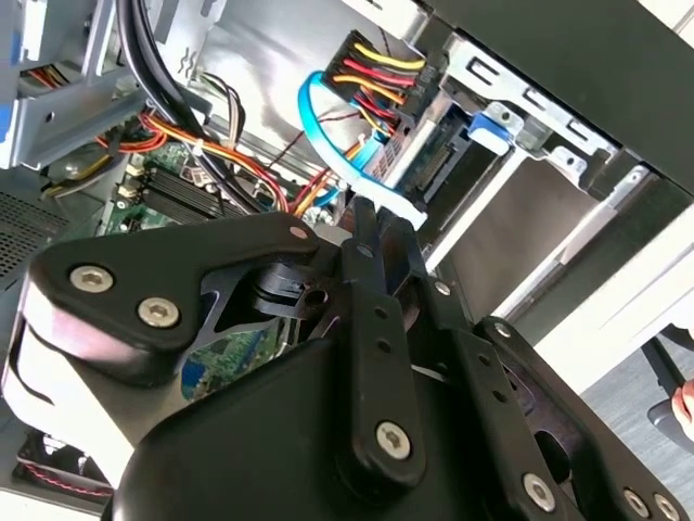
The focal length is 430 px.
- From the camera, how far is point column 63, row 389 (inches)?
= 2.7
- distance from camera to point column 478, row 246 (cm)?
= 30.4
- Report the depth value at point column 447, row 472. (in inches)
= 2.8
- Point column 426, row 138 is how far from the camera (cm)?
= 18.9
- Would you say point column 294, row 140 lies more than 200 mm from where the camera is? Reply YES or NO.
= YES
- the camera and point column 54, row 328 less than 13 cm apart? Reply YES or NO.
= YES
